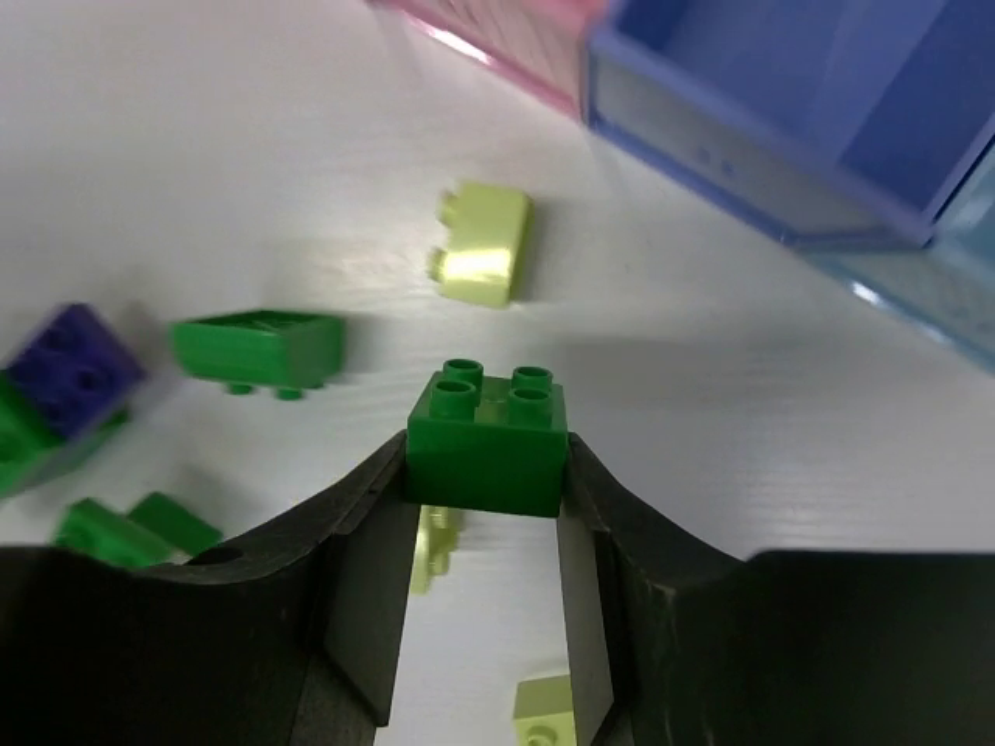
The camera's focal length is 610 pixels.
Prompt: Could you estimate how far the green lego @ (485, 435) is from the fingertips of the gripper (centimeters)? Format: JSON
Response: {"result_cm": 2.9}

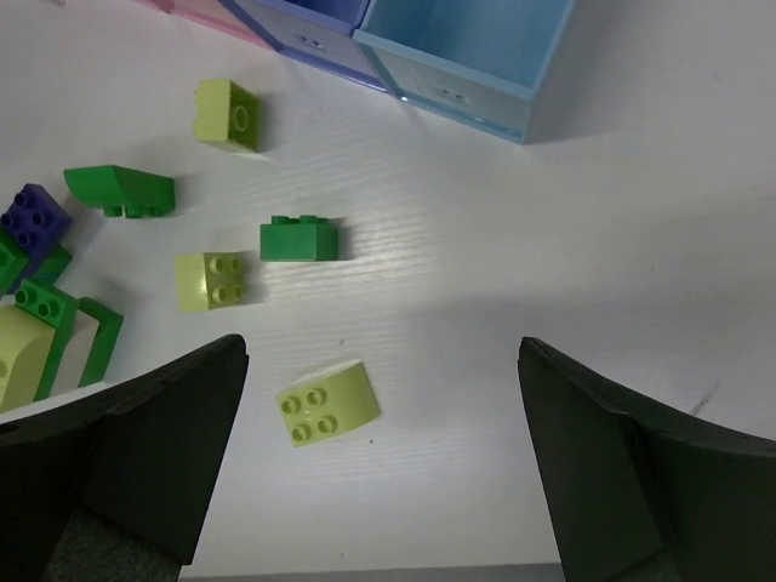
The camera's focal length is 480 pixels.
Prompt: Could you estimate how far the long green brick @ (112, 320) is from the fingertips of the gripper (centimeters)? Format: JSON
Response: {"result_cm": 22.5}

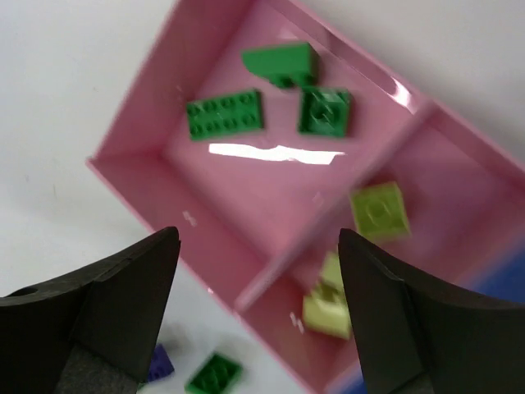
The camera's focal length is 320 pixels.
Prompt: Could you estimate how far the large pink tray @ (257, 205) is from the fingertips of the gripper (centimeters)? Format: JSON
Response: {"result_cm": 11.3}

